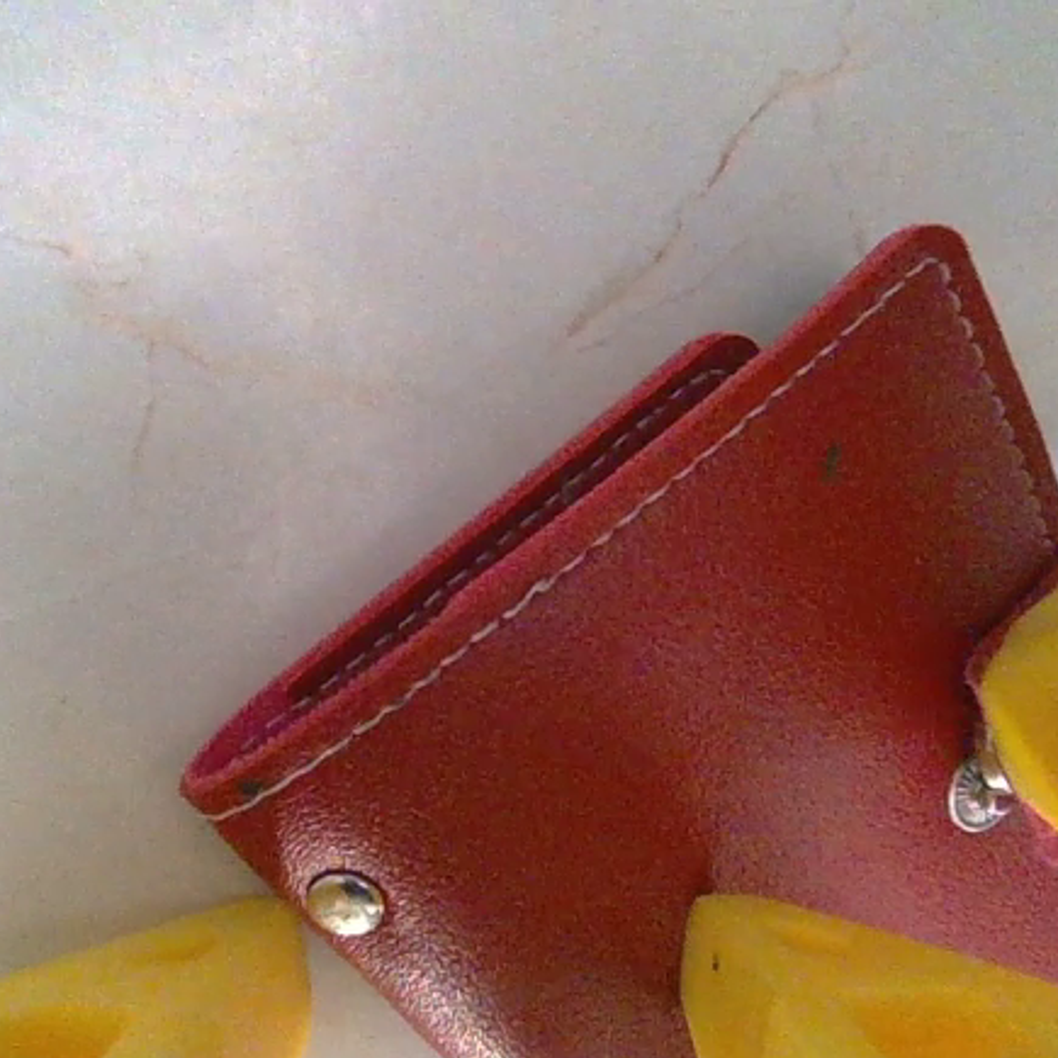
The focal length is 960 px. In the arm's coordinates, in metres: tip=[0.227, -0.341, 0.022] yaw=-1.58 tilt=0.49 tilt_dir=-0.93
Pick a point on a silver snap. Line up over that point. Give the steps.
Silver snap: at (344, 901)
Going straight down, the gripper lands at: (494, 938)
Offset right in the picture ~ -0.016 m
Offset up in the picture ~ 0.010 m
Picture right, in the arm's axes = (cos(yaw), sin(yaw)) = (cos(-1.58), sin(-1.58)) = (-0.009, -1.000)
Picture up, in the arm's axes = (-sin(yaw), cos(yaw)) = (1.000, -0.009)
Move = offset right * picture right + offset up * picture up = -0.016 * (-0.009, -1.000) + 0.010 * (1.000, -0.009) = (0.010, 0.016) m
Target = tip + move = (0.227, -0.341) + (0.010, 0.016) = (0.237, -0.325) m
Distance to move = sqrt(0.010**2 + 0.016**2) = 0.019 m
Lined up before moving (within 0.02 m)? 0.019 < 0.02, so yes
